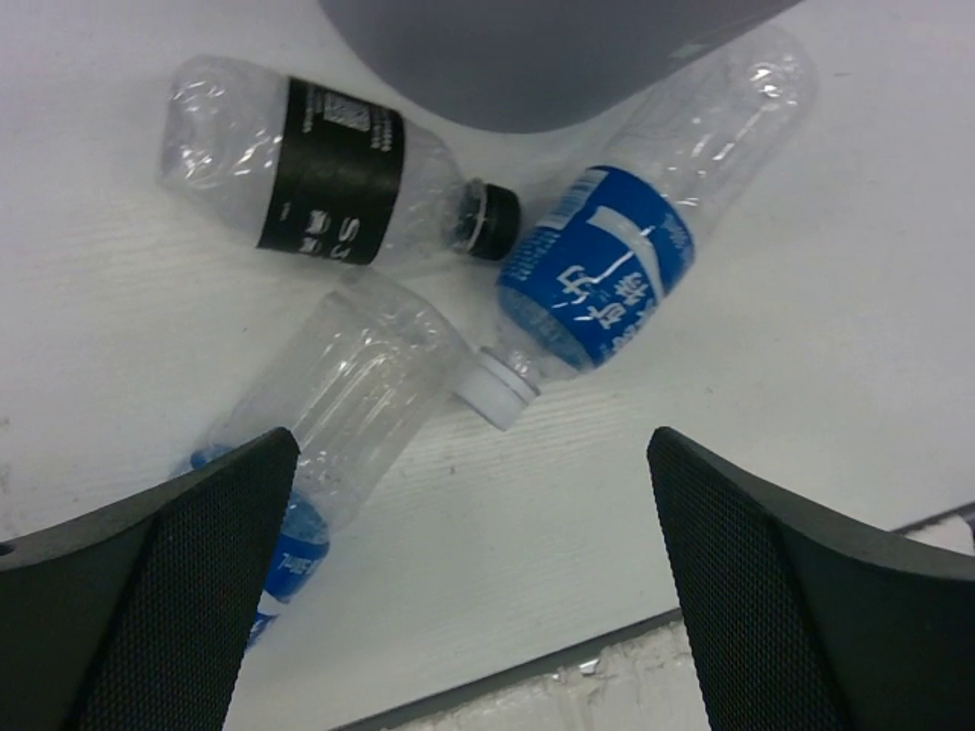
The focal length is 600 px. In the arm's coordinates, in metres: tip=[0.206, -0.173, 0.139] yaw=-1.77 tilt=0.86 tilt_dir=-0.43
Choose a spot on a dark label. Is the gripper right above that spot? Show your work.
Dark label: at (340, 163)
Spot straight below the gripper: (408, 426)
Gap right in the picture ~ -0.028 m
Gap up in the picture ~ 0.094 m
Picture right, in the arm's axes = (cos(yaw), sin(yaw)) = (cos(-1.77), sin(-1.77)) = (-0.198, -0.980)
Picture up, in the arm's axes = (-sin(yaw), cos(yaw)) = (0.980, -0.198)
Move = gap right * picture right + gap up * picture up = -0.028 * (-0.198, -0.980) + 0.094 * (0.980, -0.198) = (0.098, 0.009) m
New position = tip + move = (0.206, -0.173) + (0.098, 0.009) = (0.304, -0.164) m
Distance to move = sqrt(0.098**2 + 0.009**2) = 0.098 m
Lined up (within 0.02 m)? 0.098 >= 0.02, so no
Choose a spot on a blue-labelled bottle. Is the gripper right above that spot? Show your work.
Blue-labelled bottle: at (590, 273)
Spot straight below the gripper: (408, 426)
Gap right in the picture ~ 0.067 m
Gap up in the picture ~ 0.062 m
Picture right, in the arm's axes = (cos(yaw), sin(yaw)) = (cos(-1.77), sin(-1.77)) = (-0.198, -0.980)
Picture up, in the arm's axes = (-sin(yaw), cos(yaw)) = (0.980, -0.198)
Move = gap right * picture right + gap up * picture up = 0.067 * (-0.198, -0.980) + 0.062 * (0.980, -0.198) = (0.047, -0.078) m
New position = tip + move = (0.206, -0.173) + (0.047, -0.078) = (0.253, -0.251) m
Distance to move = sqrt(0.047**2 + (-0.078)**2) = 0.091 m
Lined up (within 0.02 m)? 0.091 >= 0.02, so no
